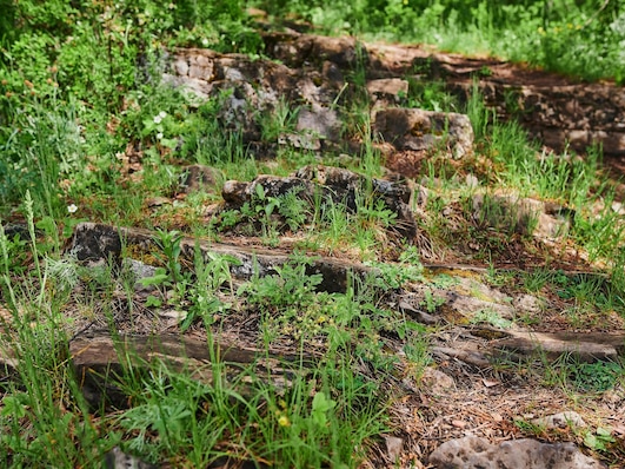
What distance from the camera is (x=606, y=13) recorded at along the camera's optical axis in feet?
27.8

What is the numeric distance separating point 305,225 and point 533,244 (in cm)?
179

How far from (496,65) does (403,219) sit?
5.16 metres

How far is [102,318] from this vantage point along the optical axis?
8.86 feet

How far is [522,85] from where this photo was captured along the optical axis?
22.3 feet

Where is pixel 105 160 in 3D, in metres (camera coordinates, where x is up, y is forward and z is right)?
(0.58, 4.40, -1.65)

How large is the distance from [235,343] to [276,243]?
1.00m

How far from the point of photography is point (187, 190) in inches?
165

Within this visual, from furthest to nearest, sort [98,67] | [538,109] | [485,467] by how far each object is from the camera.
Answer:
[538,109] → [98,67] → [485,467]

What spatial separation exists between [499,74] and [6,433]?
707 centimetres

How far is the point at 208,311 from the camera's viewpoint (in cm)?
258

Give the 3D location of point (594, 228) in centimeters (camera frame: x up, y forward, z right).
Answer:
(5, 423, 216)

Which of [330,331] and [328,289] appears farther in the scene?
[328,289]

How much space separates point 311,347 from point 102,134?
3.06 metres

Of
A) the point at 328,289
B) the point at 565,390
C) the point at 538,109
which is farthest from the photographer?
the point at 538,109

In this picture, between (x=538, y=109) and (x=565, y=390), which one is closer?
(x=565, y=390)

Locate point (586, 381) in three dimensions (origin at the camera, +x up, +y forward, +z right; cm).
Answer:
(-67, 255, 126)

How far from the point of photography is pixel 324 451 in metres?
1.85

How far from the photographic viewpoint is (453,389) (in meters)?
2.49

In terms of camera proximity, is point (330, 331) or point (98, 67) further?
point (98, 67)

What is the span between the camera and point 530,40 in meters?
8.46

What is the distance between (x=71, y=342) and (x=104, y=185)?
2.01 metres

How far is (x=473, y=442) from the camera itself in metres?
2.17
